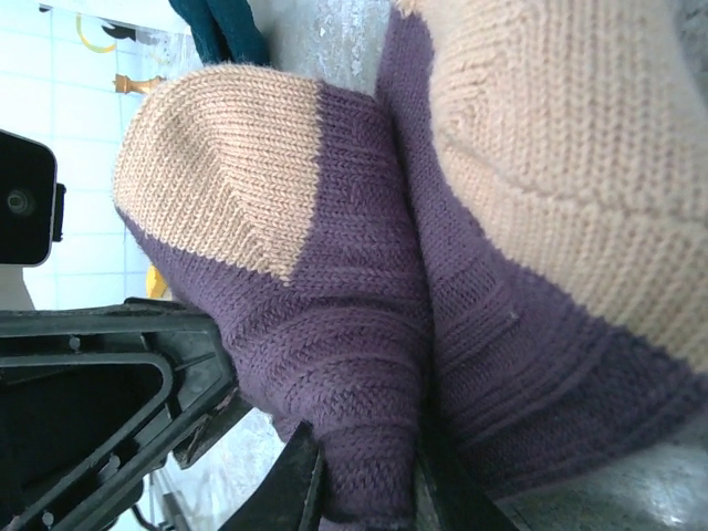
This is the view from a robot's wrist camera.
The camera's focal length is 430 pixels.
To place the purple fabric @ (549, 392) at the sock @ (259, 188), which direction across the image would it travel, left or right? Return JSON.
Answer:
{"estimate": "left"}
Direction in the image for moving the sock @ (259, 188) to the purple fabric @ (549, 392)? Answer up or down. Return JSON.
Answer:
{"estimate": "down"}
